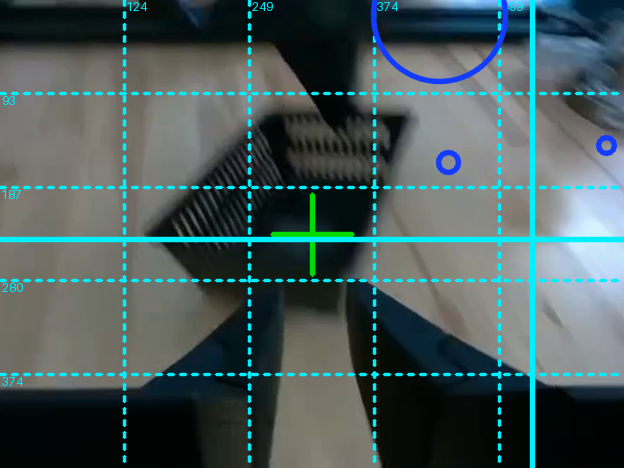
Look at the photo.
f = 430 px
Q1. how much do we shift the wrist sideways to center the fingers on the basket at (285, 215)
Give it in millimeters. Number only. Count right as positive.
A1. -10

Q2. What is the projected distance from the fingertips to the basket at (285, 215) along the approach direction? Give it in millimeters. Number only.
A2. 196

